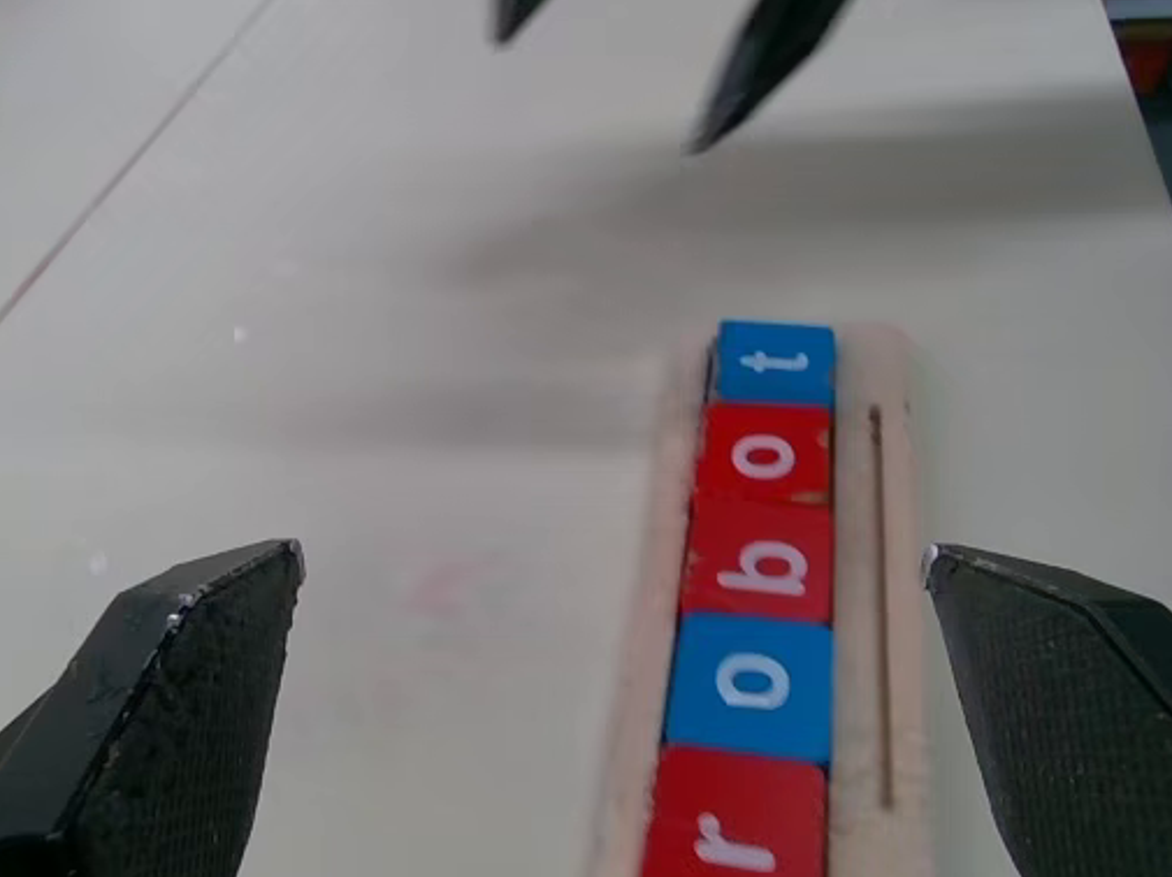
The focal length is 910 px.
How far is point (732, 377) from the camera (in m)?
0.236
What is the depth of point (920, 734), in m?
0.179
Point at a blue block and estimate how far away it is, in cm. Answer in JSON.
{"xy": [750, 680], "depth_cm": 18.5}
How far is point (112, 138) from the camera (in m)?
0.374
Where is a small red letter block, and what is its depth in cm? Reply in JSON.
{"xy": [755, 557], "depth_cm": 20.4}
